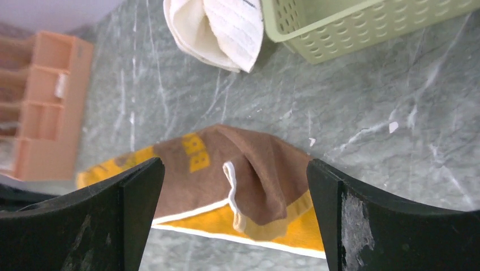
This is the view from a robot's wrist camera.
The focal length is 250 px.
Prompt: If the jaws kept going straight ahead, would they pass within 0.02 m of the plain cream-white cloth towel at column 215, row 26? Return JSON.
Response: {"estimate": false}

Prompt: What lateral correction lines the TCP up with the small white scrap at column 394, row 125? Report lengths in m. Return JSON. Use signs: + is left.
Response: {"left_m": -0.146}

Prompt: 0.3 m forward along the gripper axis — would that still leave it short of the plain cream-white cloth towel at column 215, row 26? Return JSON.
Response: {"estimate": false}

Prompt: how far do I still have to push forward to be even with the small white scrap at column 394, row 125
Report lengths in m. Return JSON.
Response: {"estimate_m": 0.073}

